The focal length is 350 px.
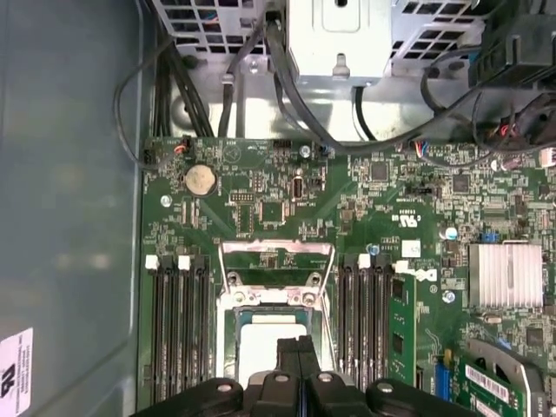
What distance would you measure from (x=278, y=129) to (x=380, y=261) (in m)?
0.117

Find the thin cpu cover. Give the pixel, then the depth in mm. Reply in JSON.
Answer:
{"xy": [278, 248], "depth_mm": 235}

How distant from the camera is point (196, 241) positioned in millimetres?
234

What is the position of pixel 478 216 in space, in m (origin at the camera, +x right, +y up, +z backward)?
(0.142, -0.003, -0.240)

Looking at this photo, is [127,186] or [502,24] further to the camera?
[127,186]

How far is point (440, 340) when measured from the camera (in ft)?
0.770

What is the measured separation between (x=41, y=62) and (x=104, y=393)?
0.550 ft

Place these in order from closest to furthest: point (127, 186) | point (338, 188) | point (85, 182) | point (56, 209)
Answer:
point (56, 209)
point (85, 182)
point (127, 186)
point (338, 188)

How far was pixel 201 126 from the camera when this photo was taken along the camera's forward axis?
248 mm

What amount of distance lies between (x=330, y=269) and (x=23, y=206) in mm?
174

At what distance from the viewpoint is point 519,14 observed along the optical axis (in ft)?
0.553

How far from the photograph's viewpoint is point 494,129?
240 millimetres

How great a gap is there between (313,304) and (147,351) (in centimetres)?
11.5

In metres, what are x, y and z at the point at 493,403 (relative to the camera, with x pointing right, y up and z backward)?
(0.116, -0.103, -0.183)

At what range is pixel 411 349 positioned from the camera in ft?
0.671

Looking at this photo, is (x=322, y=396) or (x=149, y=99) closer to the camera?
(x=322, y=396)

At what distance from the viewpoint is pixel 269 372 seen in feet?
0.369

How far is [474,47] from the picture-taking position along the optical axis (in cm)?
22.6
